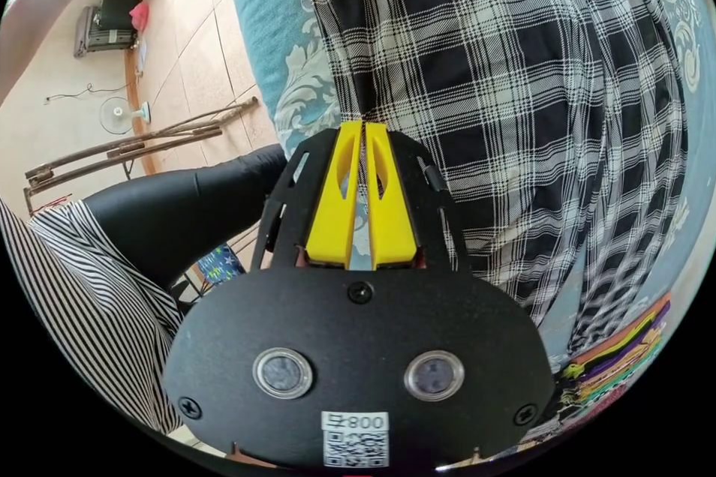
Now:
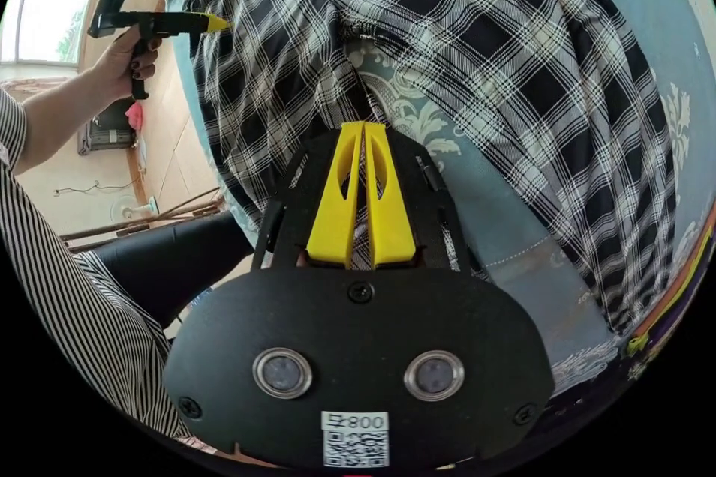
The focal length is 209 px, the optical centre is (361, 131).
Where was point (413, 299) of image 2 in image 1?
on the gripper
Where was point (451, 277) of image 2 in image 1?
on the gripper
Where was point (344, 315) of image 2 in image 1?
on the gripper
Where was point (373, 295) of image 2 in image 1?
on the gripper
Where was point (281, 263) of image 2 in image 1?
on the gripper
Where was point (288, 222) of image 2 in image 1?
on the gripper
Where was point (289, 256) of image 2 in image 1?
on the gripper
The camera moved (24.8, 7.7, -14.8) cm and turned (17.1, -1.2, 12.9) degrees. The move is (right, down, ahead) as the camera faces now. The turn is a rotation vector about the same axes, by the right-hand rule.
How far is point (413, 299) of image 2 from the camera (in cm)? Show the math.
Match in image 1: it moves with the camera, so can't triangulate
Estimated depth: about 4.3 cm
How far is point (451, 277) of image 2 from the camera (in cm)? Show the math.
Match in image 1: it moves with the camera, so can't triangulate
Estimated depth: about 4.7 cm
